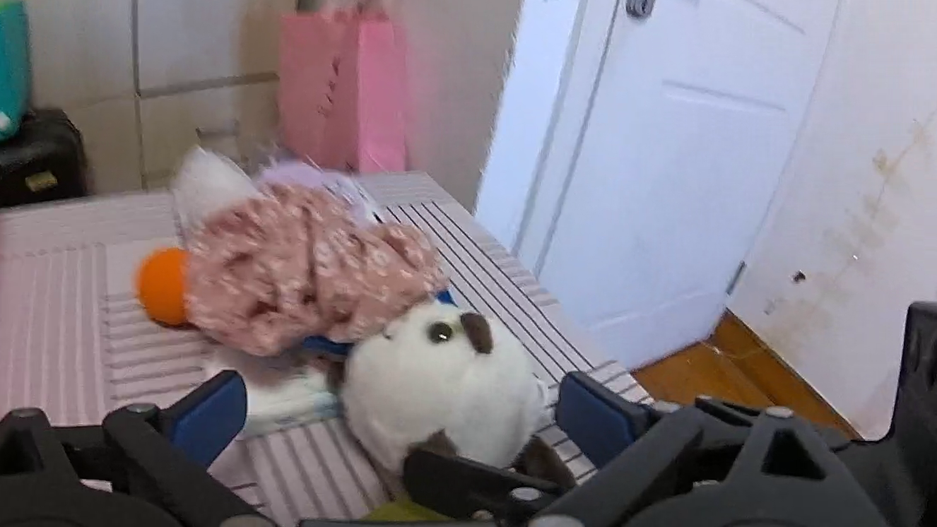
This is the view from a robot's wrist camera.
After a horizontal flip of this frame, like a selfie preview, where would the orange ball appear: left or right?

right

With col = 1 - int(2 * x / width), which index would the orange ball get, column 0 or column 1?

column 1

